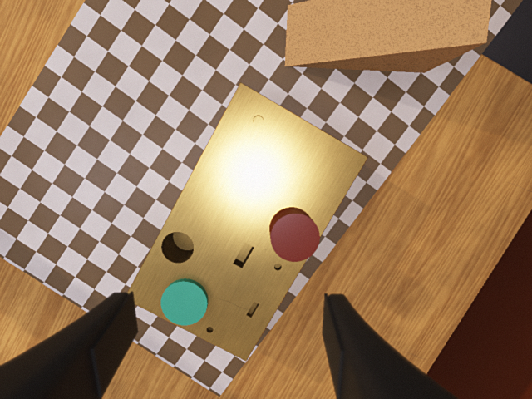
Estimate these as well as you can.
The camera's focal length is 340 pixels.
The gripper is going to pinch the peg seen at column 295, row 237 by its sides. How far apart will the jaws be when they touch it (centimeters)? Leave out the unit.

4

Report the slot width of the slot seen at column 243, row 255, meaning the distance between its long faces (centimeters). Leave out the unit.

1

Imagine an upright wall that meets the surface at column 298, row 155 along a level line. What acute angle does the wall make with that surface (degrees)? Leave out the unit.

90

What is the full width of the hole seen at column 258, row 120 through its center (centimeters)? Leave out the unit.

1

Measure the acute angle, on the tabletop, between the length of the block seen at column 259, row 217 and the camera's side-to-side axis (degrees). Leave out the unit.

60

